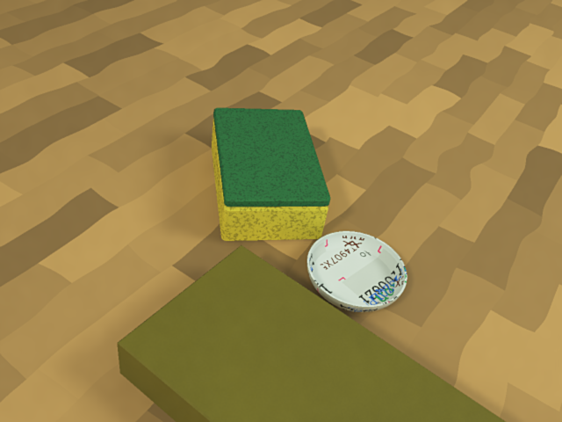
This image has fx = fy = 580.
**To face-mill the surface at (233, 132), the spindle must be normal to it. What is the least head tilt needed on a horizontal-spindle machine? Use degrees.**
90

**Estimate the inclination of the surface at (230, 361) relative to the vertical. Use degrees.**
90

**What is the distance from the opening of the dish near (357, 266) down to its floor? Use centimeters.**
1

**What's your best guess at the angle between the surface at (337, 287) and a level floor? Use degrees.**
0

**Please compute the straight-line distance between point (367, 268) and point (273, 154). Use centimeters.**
9

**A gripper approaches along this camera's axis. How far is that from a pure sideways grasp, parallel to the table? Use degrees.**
42

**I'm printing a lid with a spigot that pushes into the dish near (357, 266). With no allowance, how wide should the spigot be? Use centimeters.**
5

